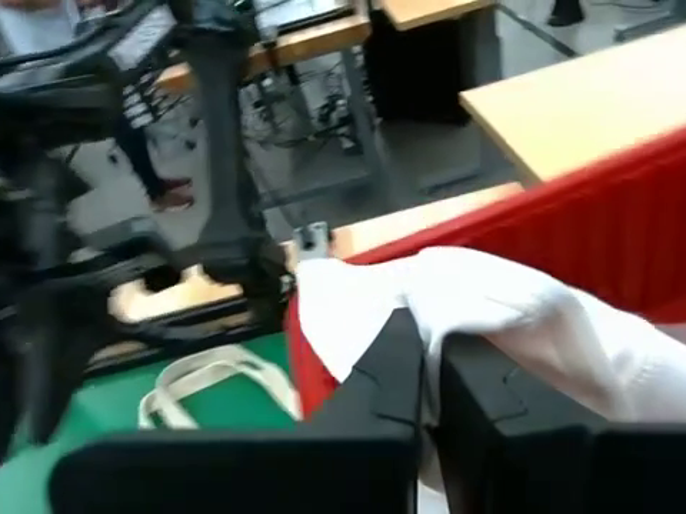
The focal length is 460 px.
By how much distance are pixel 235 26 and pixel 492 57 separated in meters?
1.94

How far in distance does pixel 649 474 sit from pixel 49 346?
287 mm

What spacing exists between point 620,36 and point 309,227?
3.02 m

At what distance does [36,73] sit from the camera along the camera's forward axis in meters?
0.32

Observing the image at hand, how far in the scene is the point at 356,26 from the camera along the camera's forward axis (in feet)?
5.33

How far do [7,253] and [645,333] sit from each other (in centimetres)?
29.9

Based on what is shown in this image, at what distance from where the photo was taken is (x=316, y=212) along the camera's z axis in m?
2.21

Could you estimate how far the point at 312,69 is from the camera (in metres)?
3.00

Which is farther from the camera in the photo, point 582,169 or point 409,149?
point 409,149

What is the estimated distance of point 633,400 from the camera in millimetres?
106

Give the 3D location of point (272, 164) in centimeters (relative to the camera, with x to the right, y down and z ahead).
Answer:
(-36.5, -48.0, 244.6)

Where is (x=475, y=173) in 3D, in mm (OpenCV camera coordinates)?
(609, -384, 2107)

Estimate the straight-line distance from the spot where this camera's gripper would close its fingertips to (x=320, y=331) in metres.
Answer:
0.03

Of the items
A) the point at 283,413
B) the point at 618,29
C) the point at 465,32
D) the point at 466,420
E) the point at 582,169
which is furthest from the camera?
the point at 618,29

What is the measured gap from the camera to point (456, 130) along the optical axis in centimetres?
243.8

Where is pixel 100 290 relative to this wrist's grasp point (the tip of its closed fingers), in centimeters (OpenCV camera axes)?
(-15.6, 0.1, 16.7)

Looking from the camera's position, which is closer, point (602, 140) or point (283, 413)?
point (283, 413)

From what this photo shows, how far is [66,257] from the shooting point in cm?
27.4

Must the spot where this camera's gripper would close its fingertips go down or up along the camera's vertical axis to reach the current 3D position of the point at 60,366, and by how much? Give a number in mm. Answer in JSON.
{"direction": "down", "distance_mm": 40}

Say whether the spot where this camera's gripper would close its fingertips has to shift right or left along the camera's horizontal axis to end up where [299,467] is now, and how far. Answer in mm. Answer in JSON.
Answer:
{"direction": "left", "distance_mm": 20}

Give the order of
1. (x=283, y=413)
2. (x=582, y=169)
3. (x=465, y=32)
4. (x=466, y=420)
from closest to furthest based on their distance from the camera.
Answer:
(x=466, y=420)
(x=582, y=169)
(x=283, y=413)
(x=465, y=32)

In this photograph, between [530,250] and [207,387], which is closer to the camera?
[530,250]

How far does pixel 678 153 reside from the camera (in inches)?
13.92

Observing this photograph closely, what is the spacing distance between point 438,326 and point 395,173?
2252mm

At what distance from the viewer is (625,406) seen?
105 mm

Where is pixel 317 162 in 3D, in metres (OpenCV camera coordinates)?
(-0.121, -0.473, 2.326)

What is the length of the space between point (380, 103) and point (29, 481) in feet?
7.91
